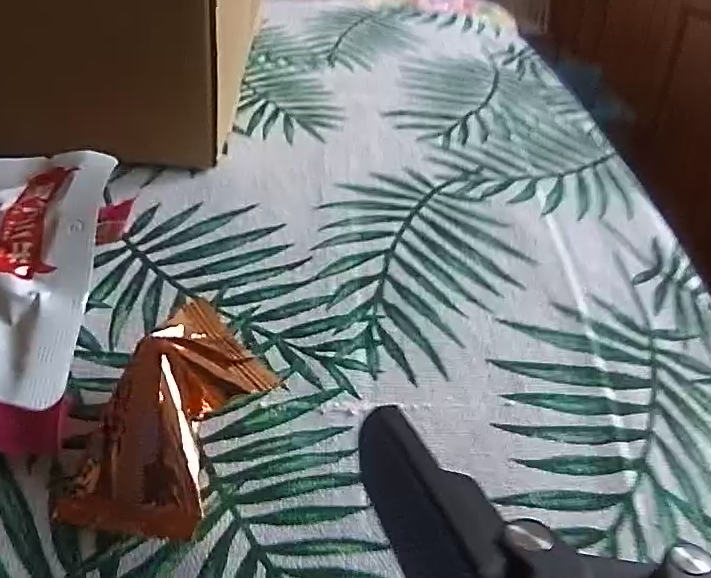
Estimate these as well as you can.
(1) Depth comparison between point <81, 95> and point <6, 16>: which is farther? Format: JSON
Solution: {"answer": "point <81, 95>"}
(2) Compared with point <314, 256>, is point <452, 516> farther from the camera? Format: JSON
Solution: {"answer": false}
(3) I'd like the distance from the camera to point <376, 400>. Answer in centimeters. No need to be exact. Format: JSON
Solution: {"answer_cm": 17}
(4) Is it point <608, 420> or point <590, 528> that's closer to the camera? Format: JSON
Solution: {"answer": "point <590, 528>"}
